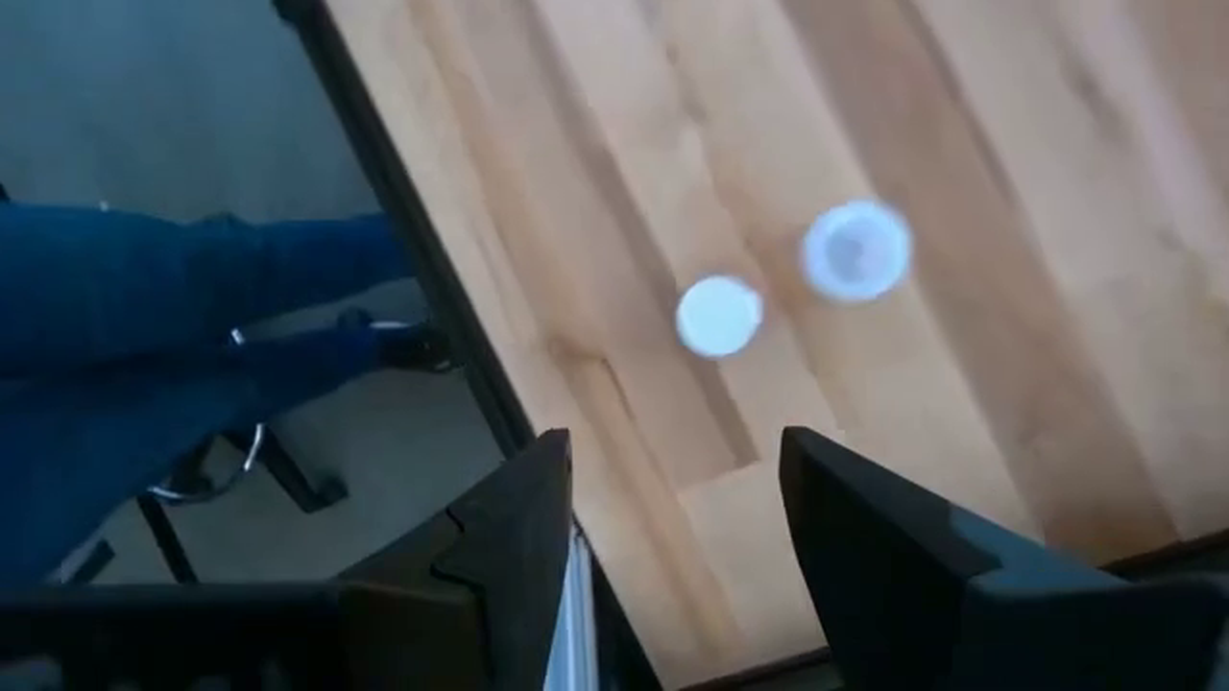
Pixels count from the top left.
To fit around the white cap located at [719, 315], the fingers should spread 3 centimetres.
